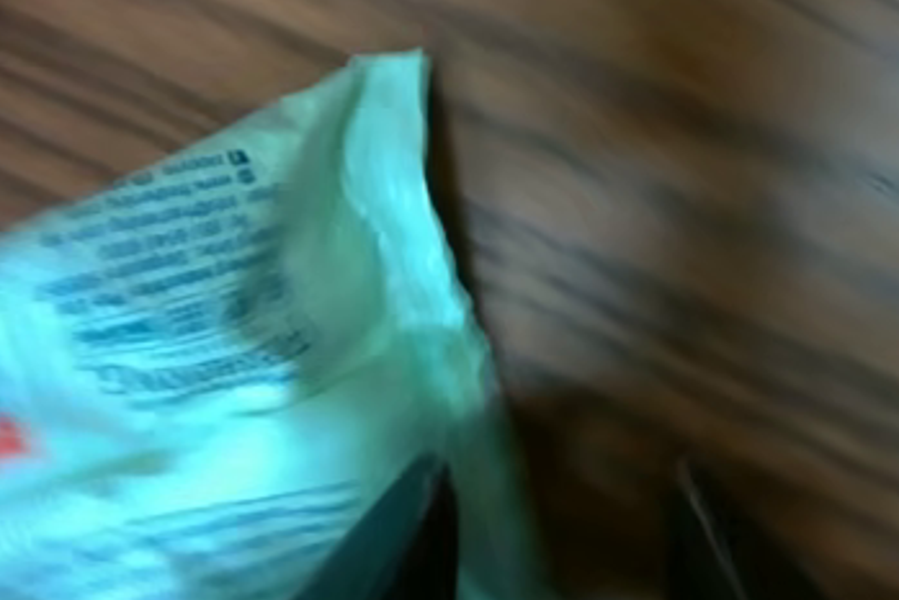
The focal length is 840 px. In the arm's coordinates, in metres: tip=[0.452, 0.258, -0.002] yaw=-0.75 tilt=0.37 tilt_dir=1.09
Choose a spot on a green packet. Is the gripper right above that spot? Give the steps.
Green packet: pixel (83, 431)
Where the gripper would land: (564, 475)
Error right in the image ≈ -0.057 m
Error up in the image ≈ 0.006 m
Image right, in the arm's axes = (cos(yaw), sin(yaw)) = (cos(-0.75), sin(-0.75)) = (0.732, -0.682)
Image up, in the arm's axes = (-sin(yaw), cos(yaw)) = (0.682, 0.732)
Move = error right × image right + error up × image up = -0.057 × (0.732, -0.682) + 0.006 × (0.682, 0.732) = (-0.038, 0.043) m
Goal = tip + move = (0.452, 0.258) + (-0.038, 0.043) = (0.414, 0.301) m
Distance to move = √((-0.038)² + 0.043²) = 0.057 m
Lined up (within 0.02 m)? 0.057 ≥ 0.02, so no
